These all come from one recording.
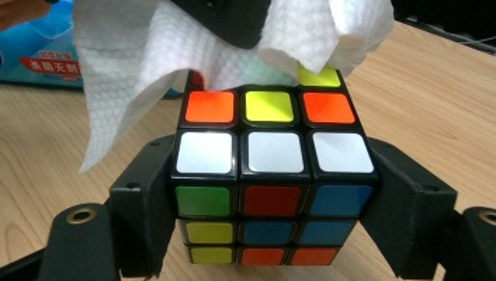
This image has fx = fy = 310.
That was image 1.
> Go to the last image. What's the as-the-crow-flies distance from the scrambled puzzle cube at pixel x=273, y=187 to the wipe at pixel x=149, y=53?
6.2 centimeters
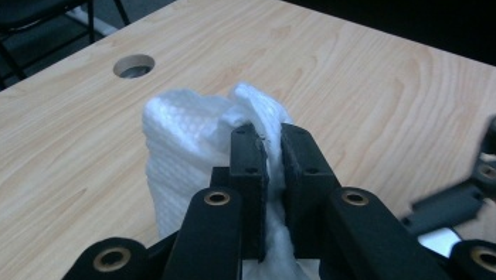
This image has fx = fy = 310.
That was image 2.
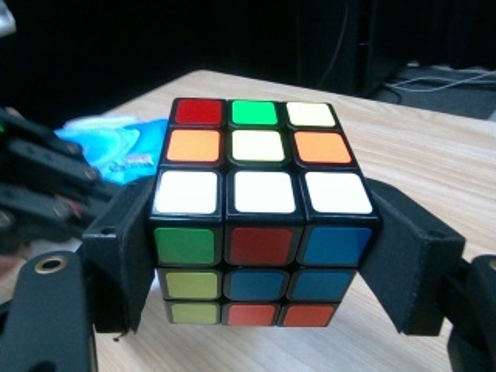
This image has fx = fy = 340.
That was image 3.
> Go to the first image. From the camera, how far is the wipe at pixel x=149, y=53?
10.2 centimeters
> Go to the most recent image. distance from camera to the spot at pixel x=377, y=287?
8.5 centimeters
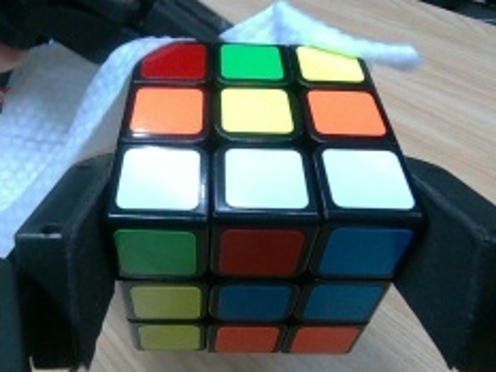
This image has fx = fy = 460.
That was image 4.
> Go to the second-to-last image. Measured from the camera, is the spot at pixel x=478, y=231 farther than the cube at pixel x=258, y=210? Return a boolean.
true
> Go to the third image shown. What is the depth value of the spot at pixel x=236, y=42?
133.3 centimeters
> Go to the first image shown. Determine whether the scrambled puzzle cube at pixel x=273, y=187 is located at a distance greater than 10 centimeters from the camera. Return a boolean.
false
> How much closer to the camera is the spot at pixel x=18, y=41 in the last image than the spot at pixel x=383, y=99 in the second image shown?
21.7 centimeters
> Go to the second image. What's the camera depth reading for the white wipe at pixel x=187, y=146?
12.7 centimeters
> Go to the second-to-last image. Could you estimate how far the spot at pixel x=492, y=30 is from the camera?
173.3 centimeters
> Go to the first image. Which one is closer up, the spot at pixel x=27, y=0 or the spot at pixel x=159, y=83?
the spot at pixel x=159, y=83
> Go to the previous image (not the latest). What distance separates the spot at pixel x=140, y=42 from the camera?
94.9 centimeters
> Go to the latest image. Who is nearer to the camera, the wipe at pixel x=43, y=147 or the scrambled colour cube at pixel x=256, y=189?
the scrambled colour cube
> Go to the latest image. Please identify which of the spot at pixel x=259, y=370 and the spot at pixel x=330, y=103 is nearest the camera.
the spot at pixel x=330, y=103
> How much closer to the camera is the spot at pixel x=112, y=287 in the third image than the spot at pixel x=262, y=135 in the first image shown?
2.1 centimeters
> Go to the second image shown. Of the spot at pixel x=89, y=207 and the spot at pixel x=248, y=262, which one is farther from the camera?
the spot at pixel x=89, y=207
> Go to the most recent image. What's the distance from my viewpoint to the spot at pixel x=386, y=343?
18.9 centimeters
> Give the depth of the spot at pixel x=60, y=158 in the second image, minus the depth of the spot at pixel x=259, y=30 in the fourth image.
14.0 centimeters
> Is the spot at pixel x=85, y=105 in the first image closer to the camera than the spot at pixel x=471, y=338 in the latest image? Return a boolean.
false
